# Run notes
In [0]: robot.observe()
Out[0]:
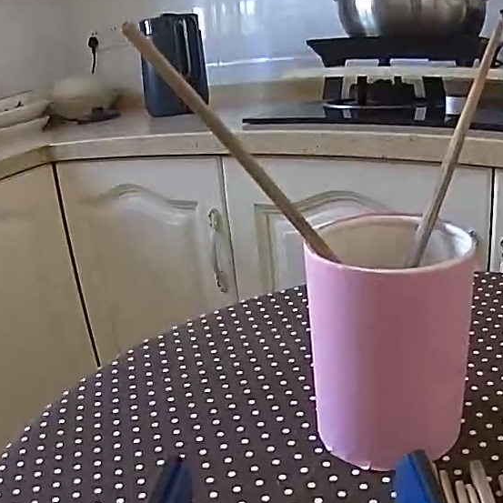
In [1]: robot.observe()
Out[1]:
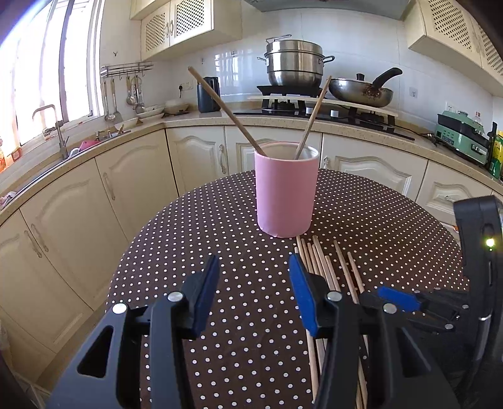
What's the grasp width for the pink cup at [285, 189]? Around 0.076 m.
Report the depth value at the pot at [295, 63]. Around 0.648 m.
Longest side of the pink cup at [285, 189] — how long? Around 0.135 m.
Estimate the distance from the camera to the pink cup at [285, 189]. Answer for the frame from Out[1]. Around 0.220 m.
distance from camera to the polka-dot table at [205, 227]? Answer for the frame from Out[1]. Around 0.285 m.
